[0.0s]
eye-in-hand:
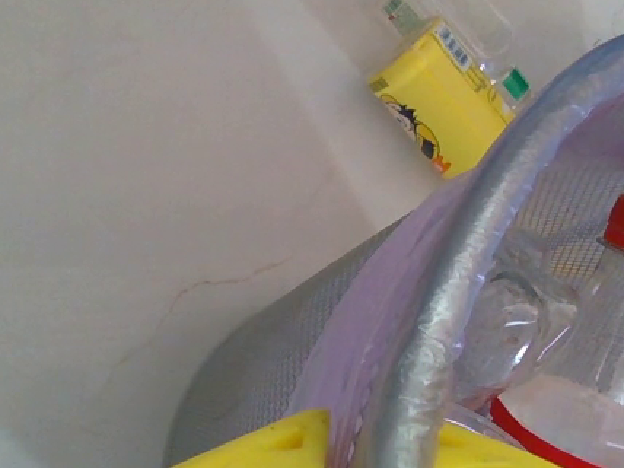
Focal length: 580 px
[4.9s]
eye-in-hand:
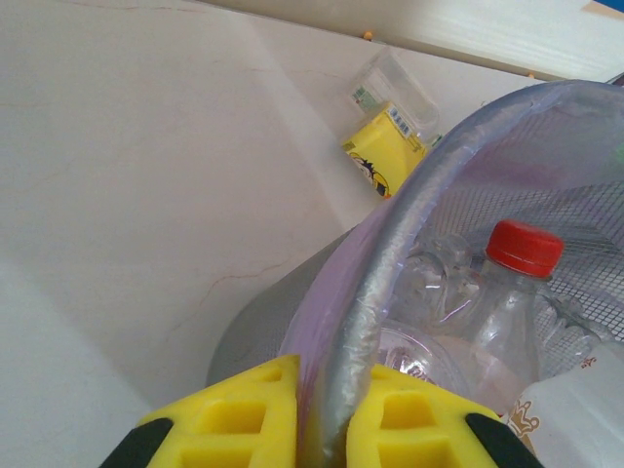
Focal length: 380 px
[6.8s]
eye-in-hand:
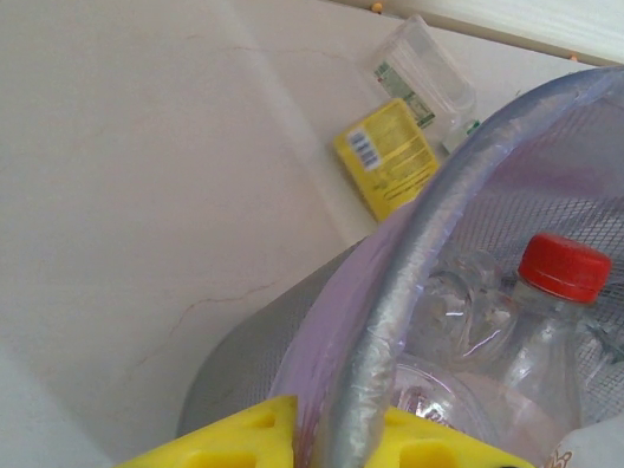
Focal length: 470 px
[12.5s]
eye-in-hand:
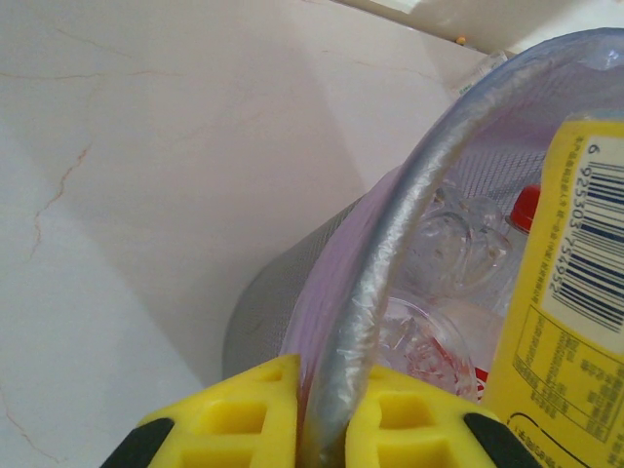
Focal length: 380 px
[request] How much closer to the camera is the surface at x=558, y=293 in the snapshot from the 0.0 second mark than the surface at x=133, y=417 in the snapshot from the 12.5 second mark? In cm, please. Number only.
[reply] 8.8
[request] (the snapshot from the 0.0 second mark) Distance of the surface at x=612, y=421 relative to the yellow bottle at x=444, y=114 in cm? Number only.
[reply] 23.2
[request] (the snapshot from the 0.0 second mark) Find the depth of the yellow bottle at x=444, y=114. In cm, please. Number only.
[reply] 36.8
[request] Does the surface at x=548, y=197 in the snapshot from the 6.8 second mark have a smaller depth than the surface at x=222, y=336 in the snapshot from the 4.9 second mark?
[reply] Yes.
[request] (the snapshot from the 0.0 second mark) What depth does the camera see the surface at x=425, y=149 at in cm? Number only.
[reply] 39.2
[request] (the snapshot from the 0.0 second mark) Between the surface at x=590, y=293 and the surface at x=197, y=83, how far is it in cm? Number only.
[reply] 27.3
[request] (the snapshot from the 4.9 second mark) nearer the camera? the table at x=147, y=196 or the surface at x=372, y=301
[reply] surface at x=372, y=301
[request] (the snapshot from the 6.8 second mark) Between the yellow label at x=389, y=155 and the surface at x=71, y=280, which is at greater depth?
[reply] yellow label at x=389, y=155
